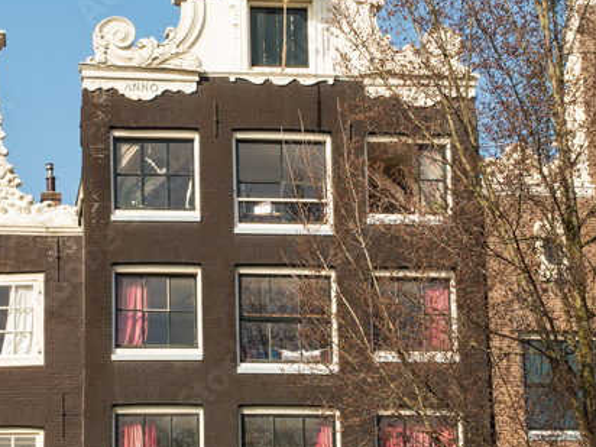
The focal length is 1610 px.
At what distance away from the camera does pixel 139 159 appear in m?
25.5

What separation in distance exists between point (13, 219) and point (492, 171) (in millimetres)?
7839

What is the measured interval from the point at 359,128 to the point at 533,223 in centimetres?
459

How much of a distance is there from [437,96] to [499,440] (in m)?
5.33

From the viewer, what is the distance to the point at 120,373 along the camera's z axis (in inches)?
961

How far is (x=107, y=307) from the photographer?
24614 millimetres

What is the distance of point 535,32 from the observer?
21.6m

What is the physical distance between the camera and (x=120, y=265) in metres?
24.8

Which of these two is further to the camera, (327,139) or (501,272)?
(327,139)

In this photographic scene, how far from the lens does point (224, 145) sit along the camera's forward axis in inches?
1006

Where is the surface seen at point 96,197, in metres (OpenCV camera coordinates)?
(-3.14, -0.41, 24.95)

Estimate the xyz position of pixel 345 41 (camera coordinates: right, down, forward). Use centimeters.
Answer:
(76, -297, 2623)

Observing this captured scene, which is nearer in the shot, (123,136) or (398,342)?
(398,342)

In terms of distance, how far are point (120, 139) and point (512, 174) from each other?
7.12 metres

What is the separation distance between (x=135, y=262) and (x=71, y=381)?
207cm

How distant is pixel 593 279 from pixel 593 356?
323cm

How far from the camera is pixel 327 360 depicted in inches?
939

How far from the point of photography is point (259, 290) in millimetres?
25097

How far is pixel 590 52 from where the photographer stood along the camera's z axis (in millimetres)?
21636

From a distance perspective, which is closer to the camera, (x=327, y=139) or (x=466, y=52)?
(x=466, y=52)

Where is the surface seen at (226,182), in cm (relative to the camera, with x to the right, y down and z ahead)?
(-113, -64, 2536)
